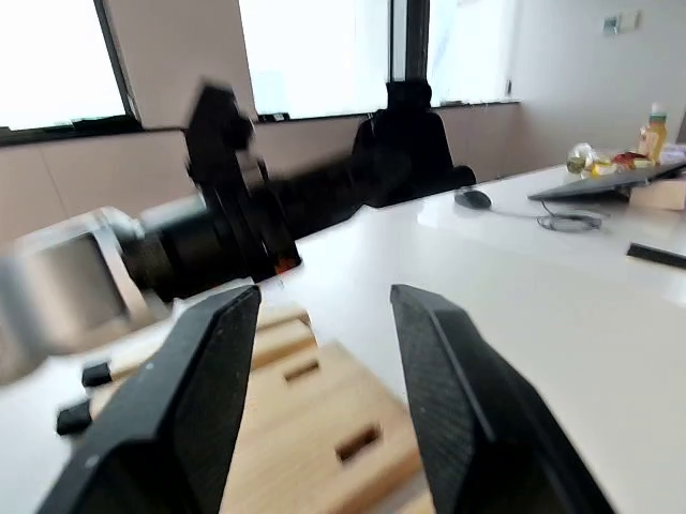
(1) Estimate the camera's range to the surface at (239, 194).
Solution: In this image, the depth of the surface at (239, 194) is roughly 17.3 centimeters.
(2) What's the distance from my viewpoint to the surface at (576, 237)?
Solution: From the lens, the surface at (576, 237) is about 59.4 centimeters away.
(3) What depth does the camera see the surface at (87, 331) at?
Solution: The z-distance from the camera to the surface at (87, 331) is 14.2 centimeters.
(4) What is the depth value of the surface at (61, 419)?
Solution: The surface at (61, 419) lies at roughly 28.1 centimeters from the camera.
